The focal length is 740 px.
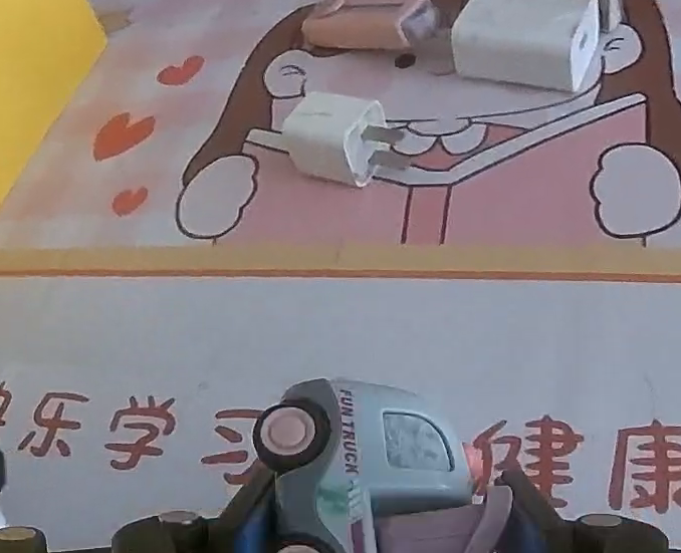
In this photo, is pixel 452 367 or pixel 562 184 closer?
pixel 452 367

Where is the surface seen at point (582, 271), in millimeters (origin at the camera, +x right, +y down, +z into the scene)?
(76, -2, 230)

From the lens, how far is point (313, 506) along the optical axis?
11.6 centimetres

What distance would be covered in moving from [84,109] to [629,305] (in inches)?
11.29

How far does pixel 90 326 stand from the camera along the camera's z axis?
0.273 metres

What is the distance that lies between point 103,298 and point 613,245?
0.187m

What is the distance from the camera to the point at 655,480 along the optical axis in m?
0.183

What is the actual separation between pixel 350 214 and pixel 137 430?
107 mm

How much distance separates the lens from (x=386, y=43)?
0.313m

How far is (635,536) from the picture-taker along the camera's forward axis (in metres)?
0.085

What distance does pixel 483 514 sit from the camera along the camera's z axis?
115 millimetres

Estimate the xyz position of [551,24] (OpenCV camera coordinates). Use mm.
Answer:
(81, -99, 273)

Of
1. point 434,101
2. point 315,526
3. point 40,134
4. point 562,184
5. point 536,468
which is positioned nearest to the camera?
point 315,526

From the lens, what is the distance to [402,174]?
27.8cm

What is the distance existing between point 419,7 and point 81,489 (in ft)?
0.745

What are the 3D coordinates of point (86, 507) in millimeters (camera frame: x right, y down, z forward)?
(-82, 73, 224)

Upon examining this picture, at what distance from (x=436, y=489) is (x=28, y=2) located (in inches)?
13.19

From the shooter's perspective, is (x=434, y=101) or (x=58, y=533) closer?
(x=58, y=533)

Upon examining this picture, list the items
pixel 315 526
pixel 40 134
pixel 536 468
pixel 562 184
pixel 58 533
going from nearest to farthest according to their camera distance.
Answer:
pixel 315 526 → pixel 536 468 → pixel 58 533 → pixel 562 184 → pixel 40 134

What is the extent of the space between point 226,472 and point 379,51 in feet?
0.667

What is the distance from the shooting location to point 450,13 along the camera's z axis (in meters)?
0.339

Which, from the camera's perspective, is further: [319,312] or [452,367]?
[319,312]

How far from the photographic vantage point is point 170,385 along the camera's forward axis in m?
0.246
